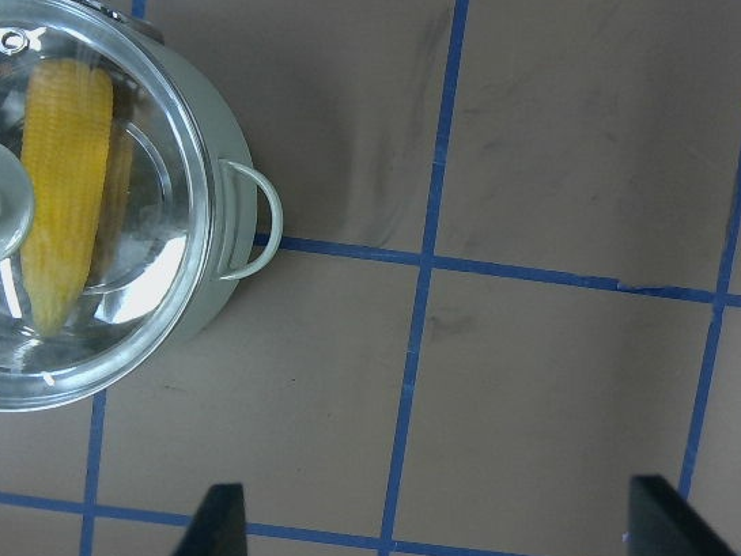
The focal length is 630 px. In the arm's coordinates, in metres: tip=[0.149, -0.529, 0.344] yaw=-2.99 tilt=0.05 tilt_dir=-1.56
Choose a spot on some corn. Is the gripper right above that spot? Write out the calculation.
Corn: at (70, 99)
Where the gripper would land: (399, 315)
Offset right in the picture ≈ -0.201 m
Offset up in the picture ≈ 0.151 m
Picture right, in the arm's axes = (cos(yaw), sin(yaw)) = (cos(-2.99), sin(-2.99)) = (-0.989, -0.151)
Picture up, in the arm's axes = (-sin(yaw), cos(yaw)) = (0.151, -0.989)
Move = offset right × picture right + offset up × picture up = -0.201 × (-0.989, -0.151) + 0.151 × (0.151, -0.989) = (0.222, -0.119) m
Goal = tip + move = (0.149, -0.529) + (0.222, -0.119) = (0.371, -0.648) m
Length of the move = √(0.222² + (-0.119)²) = 0.252 m
Lined up (within 0.02 m)? 0.252 ≥ 0.02, so no
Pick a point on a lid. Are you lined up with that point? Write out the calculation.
Lid: at (78, 190)
Where the gripper would land: (399, 315)
Offset right in the picture ≈ -0.200 m
Offset up in the picture ≈ 0.095 m
Picture right, in the arm's axes = (cos(yaw), sin(yaw)) = (cos(-2.99), sin(-2.99)) = (-0.989, -0.151)
Picture up, in the arm's axes = (-sin(yaw), cos(yaw)) = (0.151, -0.989)
Move = offset right × picture right + offset up × picture up = -0.200 × (-0.989, -0.151) + 0.095 × (0.151, -0.989) = (0.212, -0.064) m
Goal = tip + move = (0.149, -0.529) + (0.212, -0.064) = (0.361, -0.593) m
Length of the move = √(0.212² + (-0.064)²) = 0.221 m
Lined up (within 0.02 m)? 0.221 ≥ 0.02, so no
